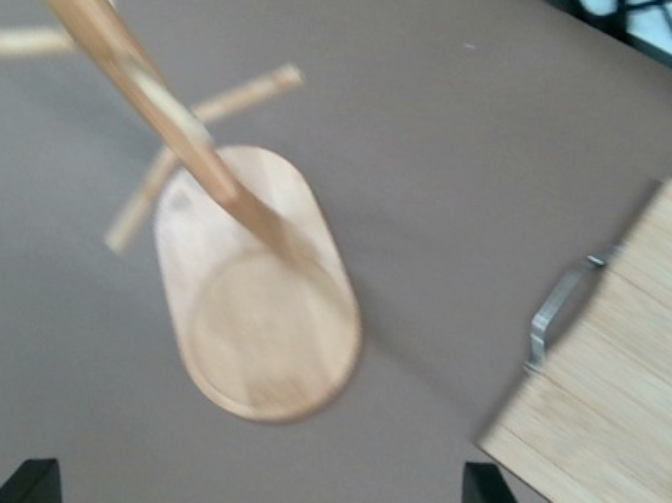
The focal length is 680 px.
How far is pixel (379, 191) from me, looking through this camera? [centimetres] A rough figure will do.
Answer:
Looking through the camera, pixel (379, 191) is about 54 cm away.
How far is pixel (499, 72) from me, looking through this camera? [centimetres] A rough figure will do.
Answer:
Looking through the camera, pixel (499, 72) is about 55 cm away.
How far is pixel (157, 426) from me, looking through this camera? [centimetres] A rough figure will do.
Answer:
Looking through the camera, pixel (157, 426) is about 51 cm away.
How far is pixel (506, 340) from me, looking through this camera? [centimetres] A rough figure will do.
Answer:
Looking through the camera, pixel (506, 340) is about 50 cm away.
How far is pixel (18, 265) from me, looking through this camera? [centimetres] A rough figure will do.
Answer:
Looking through the camera, pixel (18, 265) is about 55 cm away.
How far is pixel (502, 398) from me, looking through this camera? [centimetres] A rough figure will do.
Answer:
Looking through the camera, pixel (502, 398) is about 49 cm away.
